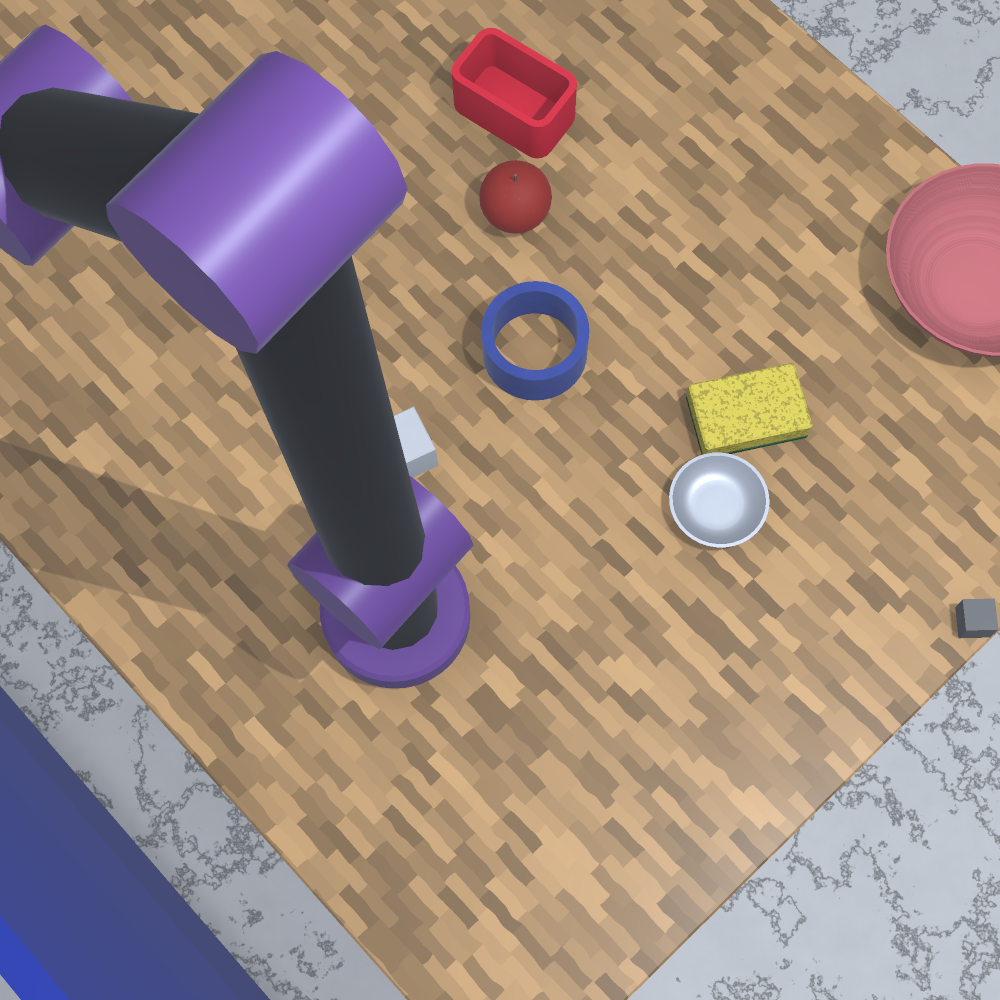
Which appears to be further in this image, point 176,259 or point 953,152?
point 953,152

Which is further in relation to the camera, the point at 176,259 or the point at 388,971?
the point at 388,971

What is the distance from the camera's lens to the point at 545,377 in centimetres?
153.6

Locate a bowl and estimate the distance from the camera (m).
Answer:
(719, 499), 1.545 m

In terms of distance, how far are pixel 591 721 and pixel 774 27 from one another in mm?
704

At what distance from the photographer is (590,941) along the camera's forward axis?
143.1cm

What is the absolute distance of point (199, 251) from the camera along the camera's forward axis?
78.1cm

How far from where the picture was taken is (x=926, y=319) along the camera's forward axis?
1.581m

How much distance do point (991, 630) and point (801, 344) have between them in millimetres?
309

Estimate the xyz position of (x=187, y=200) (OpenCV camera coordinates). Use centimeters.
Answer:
(-14.0, -13.4, 78.5)

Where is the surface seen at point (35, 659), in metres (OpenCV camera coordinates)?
(-0.594, 0.204, 2.246)

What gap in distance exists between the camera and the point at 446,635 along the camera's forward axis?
1.477 metres

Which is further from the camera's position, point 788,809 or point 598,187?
point 598,187

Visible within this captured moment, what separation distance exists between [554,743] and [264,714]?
0.812 ft

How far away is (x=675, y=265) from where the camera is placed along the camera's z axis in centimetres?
162.1

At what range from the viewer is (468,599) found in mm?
1491

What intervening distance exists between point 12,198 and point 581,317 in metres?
0.652

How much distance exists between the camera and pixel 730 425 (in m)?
1.540
